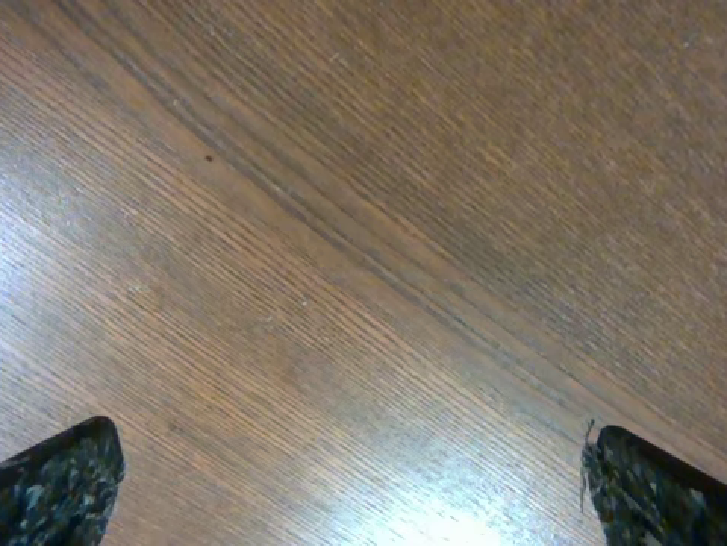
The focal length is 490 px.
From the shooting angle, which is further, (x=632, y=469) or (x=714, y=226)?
(x=714, y=226)

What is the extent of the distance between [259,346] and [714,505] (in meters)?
0.146

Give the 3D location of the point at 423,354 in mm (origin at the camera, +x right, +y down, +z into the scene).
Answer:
(22, 30, 184)

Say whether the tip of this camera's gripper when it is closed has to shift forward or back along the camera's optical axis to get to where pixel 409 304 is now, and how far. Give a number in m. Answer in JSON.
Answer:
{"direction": "forward", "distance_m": 0.084}

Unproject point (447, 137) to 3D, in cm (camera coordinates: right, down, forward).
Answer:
(2.8, -4.6, 16.5)

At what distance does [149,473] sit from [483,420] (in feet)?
0.444

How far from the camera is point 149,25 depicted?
157 mm

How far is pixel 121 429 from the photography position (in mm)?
192

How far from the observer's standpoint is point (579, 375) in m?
0.187

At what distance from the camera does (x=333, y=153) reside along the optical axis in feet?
0.546

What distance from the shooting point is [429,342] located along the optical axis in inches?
7.21

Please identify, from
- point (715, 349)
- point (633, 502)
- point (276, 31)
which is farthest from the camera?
point (715, 349)

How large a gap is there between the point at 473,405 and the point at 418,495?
45 mm

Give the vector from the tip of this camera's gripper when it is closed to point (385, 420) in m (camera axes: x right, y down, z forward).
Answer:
(0.009, 0.024, 0.096)

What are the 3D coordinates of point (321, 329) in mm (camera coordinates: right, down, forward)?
(-15, 21, 182)

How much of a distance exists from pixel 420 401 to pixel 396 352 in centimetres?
2.2

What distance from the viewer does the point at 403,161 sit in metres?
0.167

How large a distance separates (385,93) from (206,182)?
0.221 ft

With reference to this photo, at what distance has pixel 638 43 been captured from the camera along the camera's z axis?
15.8 cm

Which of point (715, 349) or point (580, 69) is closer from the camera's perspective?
point (580, 69)

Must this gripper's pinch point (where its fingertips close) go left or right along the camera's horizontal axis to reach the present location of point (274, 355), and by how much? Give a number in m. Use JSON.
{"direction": "left", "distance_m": 0.033}

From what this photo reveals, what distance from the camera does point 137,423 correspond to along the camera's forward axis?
0.191 metres

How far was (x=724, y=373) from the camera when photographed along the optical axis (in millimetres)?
187

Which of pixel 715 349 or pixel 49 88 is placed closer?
pixel 49 88

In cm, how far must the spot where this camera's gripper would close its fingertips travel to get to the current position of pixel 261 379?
10.0

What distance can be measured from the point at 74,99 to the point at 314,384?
128mm

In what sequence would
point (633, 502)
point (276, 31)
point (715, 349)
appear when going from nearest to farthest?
point (633, 502) → point (276, 31) → point (715, 349)
